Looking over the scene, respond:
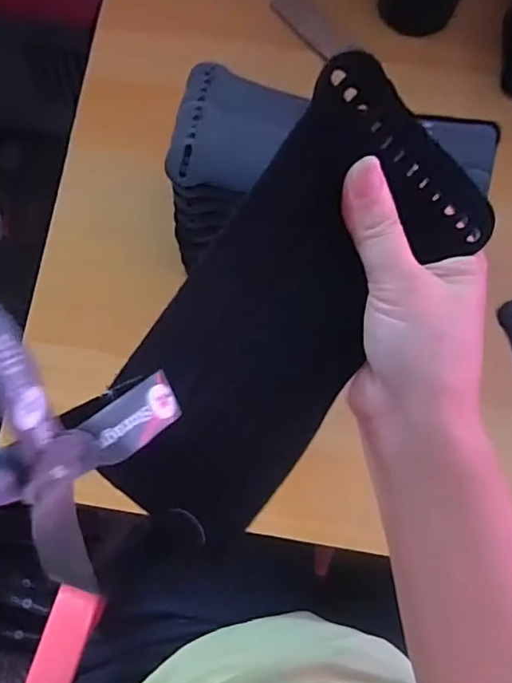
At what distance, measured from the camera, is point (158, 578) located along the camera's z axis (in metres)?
0.41

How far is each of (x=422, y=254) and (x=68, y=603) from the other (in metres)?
0.33

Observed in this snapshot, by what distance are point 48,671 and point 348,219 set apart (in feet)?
1.16

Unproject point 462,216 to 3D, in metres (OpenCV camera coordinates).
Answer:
(0.084, -0.046, 0.253)

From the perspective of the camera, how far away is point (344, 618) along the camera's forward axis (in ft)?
1.29

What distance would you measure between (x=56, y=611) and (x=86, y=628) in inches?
1.04

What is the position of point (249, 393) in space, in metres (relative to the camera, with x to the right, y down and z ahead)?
(-0.007, 0.046, 0.412)

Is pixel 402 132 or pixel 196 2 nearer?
pixel 402 132

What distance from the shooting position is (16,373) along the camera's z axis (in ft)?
0.49

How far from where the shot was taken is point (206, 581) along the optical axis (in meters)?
0.41

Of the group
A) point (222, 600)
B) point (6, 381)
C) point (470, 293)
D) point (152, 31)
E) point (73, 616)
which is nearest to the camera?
point (6, 381)

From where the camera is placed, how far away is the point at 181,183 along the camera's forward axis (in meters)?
0.38

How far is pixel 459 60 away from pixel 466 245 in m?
0.45

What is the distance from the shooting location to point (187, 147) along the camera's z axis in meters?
0.39

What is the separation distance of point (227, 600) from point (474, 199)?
32.8 centimetres

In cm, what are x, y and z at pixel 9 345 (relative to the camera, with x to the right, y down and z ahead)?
(-7.0, 0.3, 14.8)

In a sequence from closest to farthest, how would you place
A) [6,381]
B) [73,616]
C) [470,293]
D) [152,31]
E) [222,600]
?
[6,381] < [470,293] < [73,616] < [222,600] < [152,31]

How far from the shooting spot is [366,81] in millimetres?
241

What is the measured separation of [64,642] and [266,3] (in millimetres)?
610

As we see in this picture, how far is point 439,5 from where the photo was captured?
0.60 metres

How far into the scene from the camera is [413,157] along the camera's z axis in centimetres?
25.1
